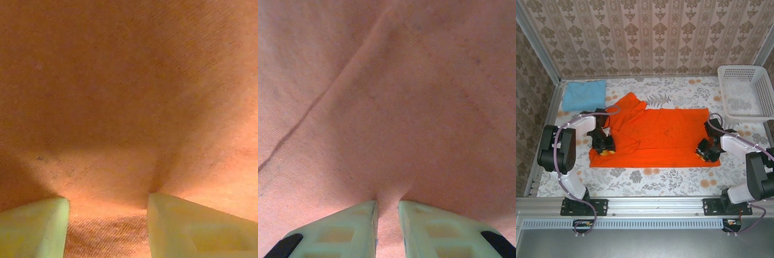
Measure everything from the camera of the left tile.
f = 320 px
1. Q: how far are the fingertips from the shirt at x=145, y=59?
4.9 centimeters
